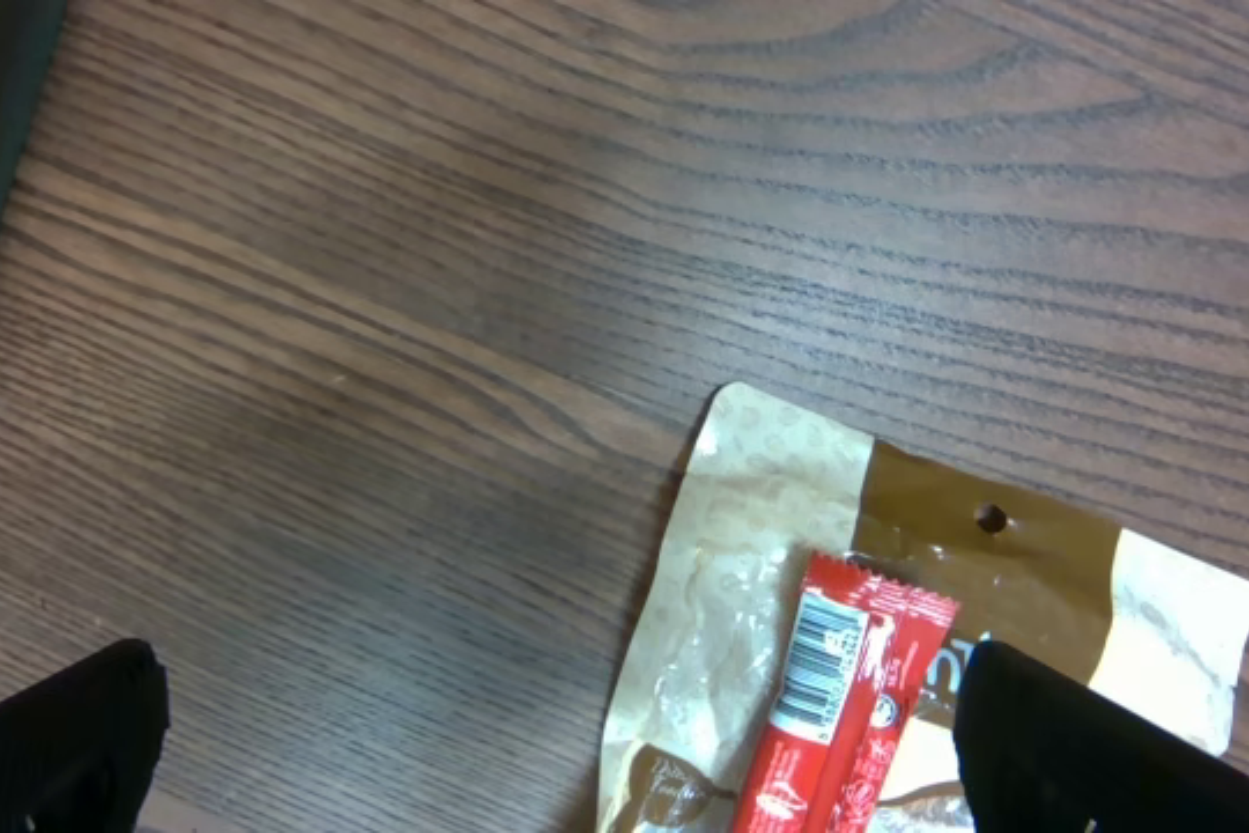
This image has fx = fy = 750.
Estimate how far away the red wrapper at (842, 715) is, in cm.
16.8
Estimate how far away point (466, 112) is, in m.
0.194
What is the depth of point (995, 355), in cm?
19.4
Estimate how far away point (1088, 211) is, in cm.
18.8
